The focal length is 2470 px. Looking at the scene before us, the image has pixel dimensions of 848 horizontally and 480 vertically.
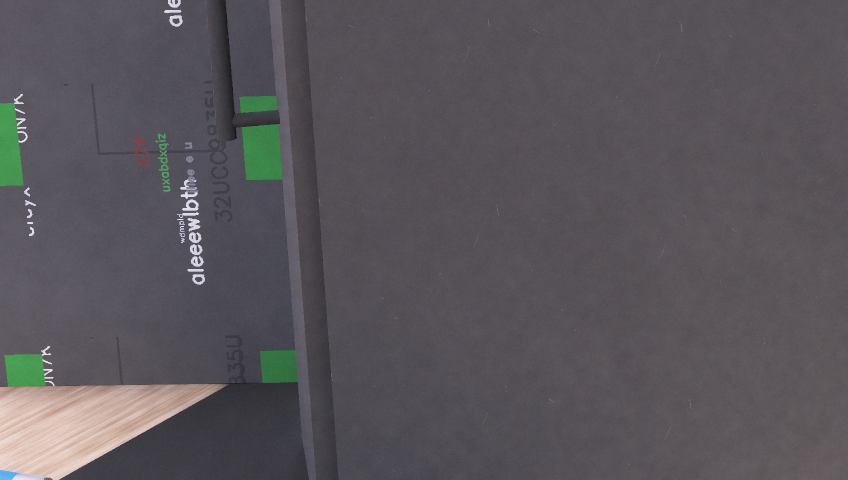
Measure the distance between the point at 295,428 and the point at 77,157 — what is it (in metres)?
0.218

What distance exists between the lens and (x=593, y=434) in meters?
1.234

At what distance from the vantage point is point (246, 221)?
5.024 feet

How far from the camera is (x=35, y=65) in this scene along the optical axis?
1.514 meters

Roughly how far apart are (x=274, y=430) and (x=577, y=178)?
0.366 m

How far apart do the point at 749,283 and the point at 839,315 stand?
0.045m

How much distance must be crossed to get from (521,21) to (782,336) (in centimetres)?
19.6

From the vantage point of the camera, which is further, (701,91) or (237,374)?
(237,374)

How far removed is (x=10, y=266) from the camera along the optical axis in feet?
5.108

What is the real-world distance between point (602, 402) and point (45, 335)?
475 mm

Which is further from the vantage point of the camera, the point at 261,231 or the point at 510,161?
the point at 261,231

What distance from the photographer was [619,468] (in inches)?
48.62

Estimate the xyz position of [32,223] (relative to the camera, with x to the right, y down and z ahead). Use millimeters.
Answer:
(-245, -10, 1546)

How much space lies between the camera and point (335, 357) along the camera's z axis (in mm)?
1270

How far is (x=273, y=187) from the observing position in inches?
59.94

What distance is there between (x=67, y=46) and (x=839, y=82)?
55.4 centimetres

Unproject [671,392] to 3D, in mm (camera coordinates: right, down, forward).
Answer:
(121, 75, 1212)

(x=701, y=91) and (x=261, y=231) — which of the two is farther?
(x=261, y=231)

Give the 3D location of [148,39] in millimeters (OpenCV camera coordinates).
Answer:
(-167, -122, 1501)

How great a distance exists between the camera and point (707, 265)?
118.5 centimetres

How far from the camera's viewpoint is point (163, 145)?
152.1 cm
